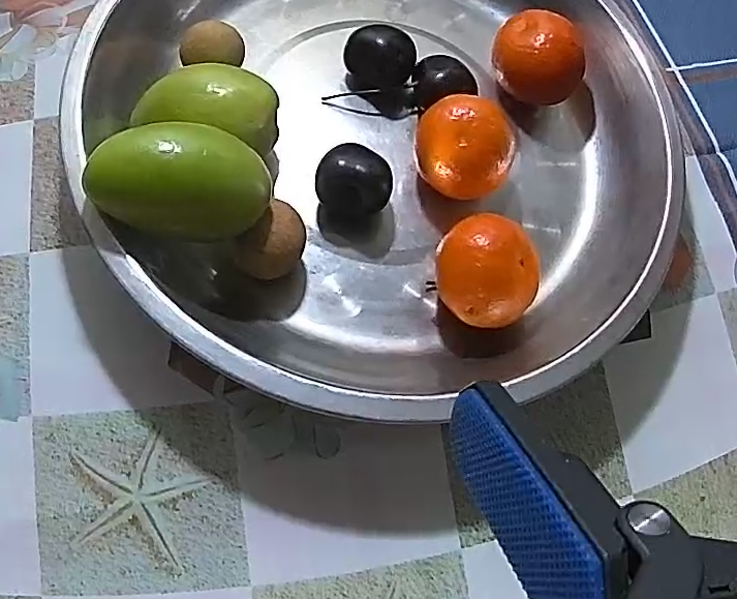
**Which is further into the scene, the surface at 85,306 or the surface at 290,19?**
The surface at 290,19.

**Where along the depth axis is the surface at 569,281, counting from the camera?**
~22.7 cm.

**Which one is closer up, the surface at 70,451 or the surface at 159,45?**
The surface at 70,451.

**Please report the distance between the lens and the surface at 282,297.**
~21.2 cm.

**how far apart the surface at 686,487 and the surface at 282,297**
~16.9 cm.

**Range to the surface at 686,487?**
~21.1 cm.

